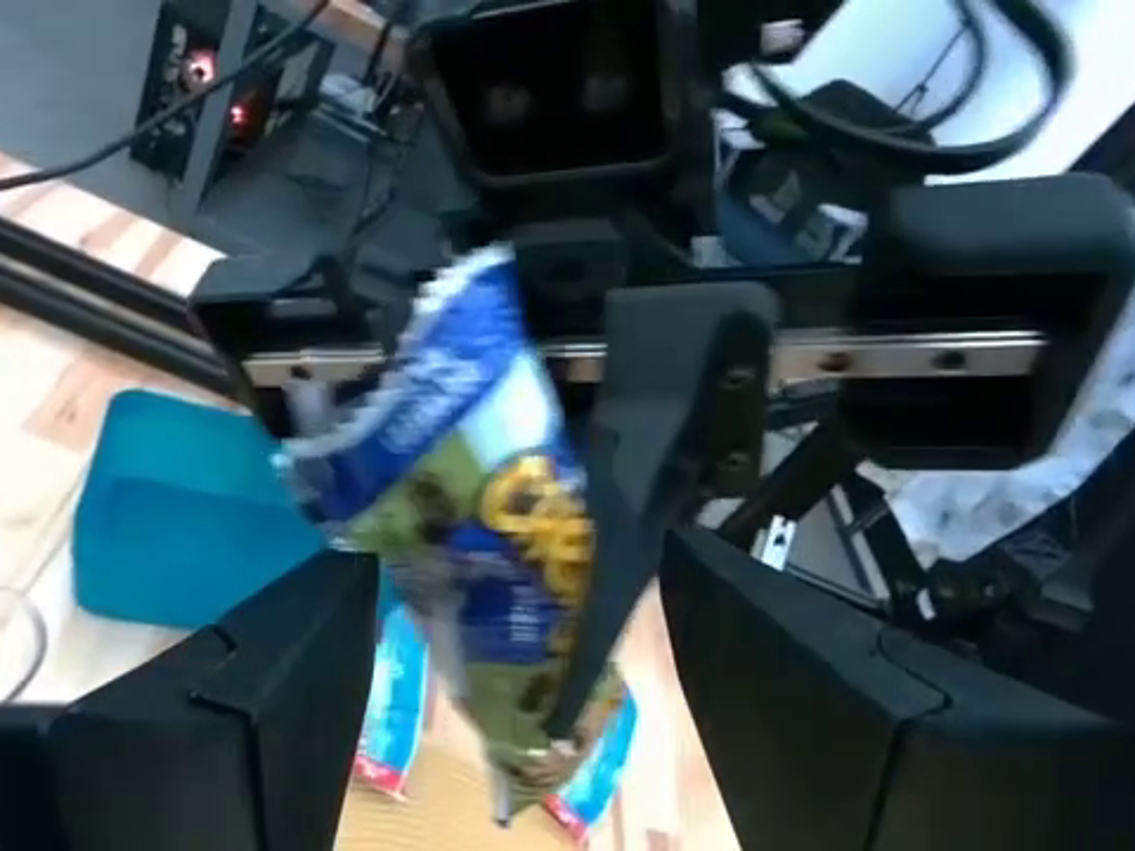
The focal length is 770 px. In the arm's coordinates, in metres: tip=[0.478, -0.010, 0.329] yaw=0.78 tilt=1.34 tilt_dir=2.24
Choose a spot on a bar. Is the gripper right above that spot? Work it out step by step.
Bar: at (464, 473)
Going straight down, the gripper lands at: (527, 567)
Offset right in the image ~ -0.016 m
Offset up in the image ~ -0.004 m
Image right, in the arm's axes = (cos(yaw), sin(yaw)) = (cos(0.78), sin(0.78)) = (0.711, 0.703)
Image up, in the arm's axes = (-sin(yaw), cos(yaw)) = (-0.703, 0.711)
Move = offset right * image right + offset up * image up = -0.016 * (0.711, 0.703) + (-0.004) * (-0.703, 0.711) = (-0.009, -0.014) m
Target = tip + move = (0.478, -0.010) + (-0.009, -0.014) = (0.469, -0.024) m
Length of the move = sqrt((-0.009)**2 + (-0.014)**2) = 0.017 m
Lined up (within 0.02 m)? 0.017 < 0.02, so yes
